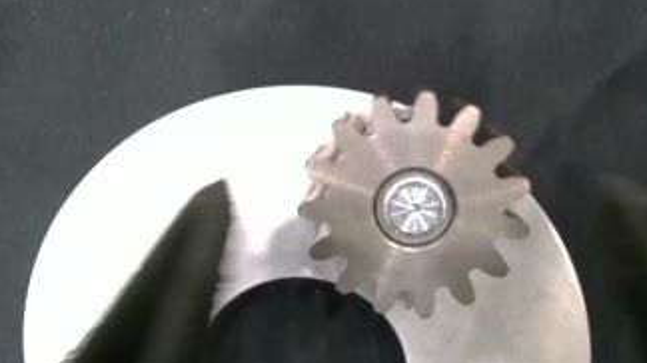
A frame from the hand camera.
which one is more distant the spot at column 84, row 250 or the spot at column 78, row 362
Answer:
The spot at column 84, row 250 is further.
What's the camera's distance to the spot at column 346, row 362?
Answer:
It's roughly 6.3 in from the lens.
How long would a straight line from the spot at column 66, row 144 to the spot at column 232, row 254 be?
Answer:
The distance is about 1.9 in.
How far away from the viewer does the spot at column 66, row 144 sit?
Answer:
Maybe 6.2 in.
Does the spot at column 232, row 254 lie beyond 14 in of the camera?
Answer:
No
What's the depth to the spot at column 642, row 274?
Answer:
I'd estimate 4.0 in.
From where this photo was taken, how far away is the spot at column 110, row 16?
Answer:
The spot at column 110, row 16 sits about 6.0 in away.
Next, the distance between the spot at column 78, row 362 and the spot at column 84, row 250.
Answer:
Approximately 2.9 in.
